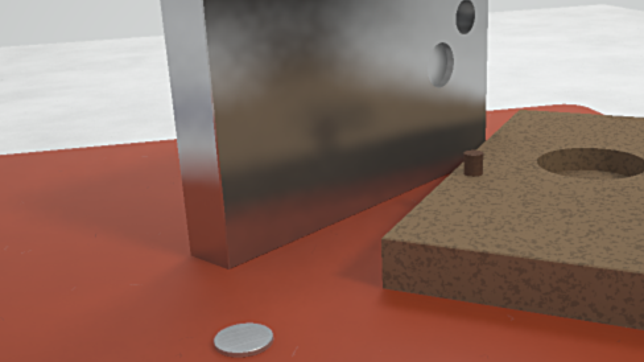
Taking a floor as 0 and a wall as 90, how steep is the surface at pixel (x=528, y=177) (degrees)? Approximately 0 deg
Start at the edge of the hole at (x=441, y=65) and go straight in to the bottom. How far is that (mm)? Approximately 4 mm
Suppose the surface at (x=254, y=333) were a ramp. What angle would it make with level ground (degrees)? Approximately 0 deg
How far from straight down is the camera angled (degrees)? Approximately 72 deg
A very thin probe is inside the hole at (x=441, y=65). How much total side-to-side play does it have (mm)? Approximately 21 mm
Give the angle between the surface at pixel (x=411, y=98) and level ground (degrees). Approximately 90 deg
